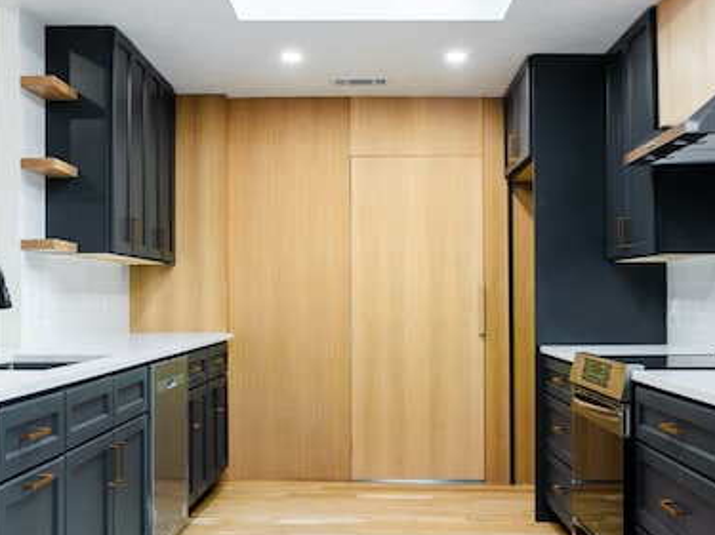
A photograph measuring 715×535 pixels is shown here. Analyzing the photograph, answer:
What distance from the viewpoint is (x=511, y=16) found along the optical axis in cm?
318

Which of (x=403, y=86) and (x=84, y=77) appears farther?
(x=403, y=86)

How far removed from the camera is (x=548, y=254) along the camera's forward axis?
3723 mm

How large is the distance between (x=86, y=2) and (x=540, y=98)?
2.27 meters

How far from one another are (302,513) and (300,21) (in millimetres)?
2537

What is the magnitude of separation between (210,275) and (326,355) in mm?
901

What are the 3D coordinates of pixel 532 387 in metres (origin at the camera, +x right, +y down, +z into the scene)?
(1.07, 0.74, 4.20)

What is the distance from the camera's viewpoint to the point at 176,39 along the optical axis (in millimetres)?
3475

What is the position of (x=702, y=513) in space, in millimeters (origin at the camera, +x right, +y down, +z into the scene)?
(943, 673, 1862)

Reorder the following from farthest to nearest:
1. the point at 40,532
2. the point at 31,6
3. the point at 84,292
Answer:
the point at 84,292, the point at 31,6, the point at 40,532

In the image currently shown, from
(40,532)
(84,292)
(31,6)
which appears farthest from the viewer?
(84,292)

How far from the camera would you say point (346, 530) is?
11.4 ft

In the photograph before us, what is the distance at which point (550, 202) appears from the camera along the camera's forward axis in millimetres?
3715

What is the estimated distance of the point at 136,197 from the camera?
3627mm

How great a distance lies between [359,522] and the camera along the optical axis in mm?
3589

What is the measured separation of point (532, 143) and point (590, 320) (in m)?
1.00

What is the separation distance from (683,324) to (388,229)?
1.82 metres

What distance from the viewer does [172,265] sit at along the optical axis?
4417 millimetres

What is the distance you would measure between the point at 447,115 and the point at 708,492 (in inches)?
123

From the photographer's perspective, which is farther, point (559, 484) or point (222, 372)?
point (222, 372)

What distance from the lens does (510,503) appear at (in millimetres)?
3936

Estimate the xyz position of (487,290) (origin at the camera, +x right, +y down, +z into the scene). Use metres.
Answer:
(0.82, 0.15, 4.39)

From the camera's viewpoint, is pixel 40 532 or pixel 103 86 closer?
pixel 40 532
